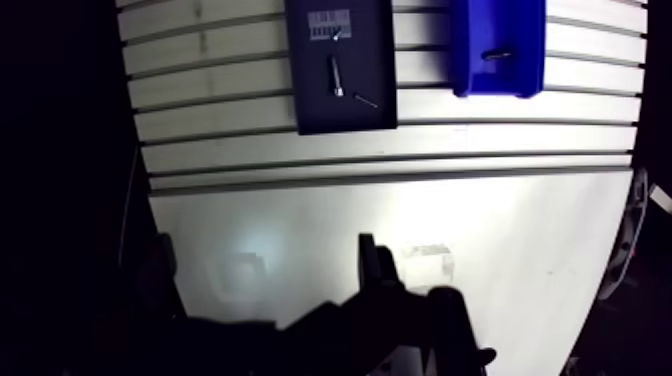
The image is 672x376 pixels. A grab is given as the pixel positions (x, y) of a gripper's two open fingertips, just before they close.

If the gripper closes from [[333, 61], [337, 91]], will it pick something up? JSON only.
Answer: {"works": false, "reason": "too_narrow"}

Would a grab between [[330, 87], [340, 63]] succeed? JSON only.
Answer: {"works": false, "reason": "too_narrow"}

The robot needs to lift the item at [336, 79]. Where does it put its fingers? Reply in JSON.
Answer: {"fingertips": [[321, 77], [348, 73]]}

